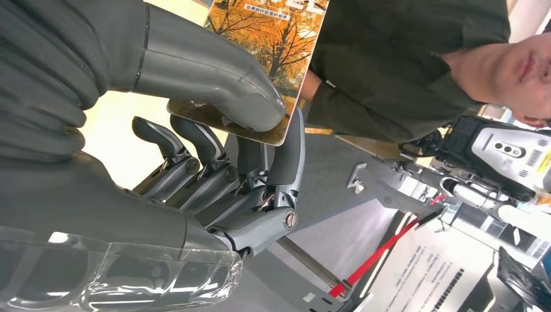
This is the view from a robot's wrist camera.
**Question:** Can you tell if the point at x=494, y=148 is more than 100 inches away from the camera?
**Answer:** No.

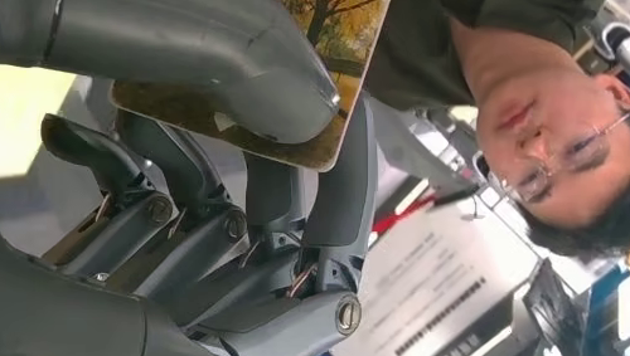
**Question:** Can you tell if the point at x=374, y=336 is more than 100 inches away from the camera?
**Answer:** Yes.

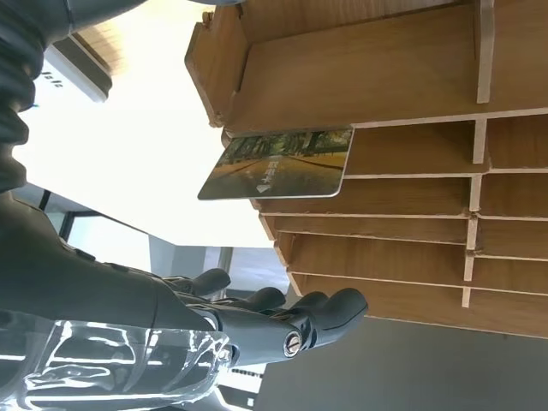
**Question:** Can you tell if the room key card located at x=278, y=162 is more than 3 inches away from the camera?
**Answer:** Yes.

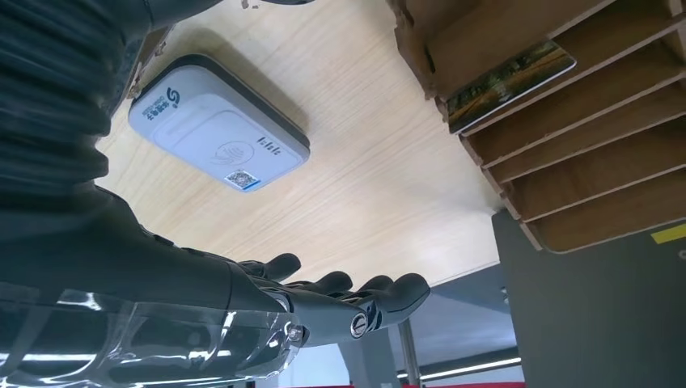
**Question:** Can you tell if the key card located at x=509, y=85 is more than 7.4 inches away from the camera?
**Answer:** No.

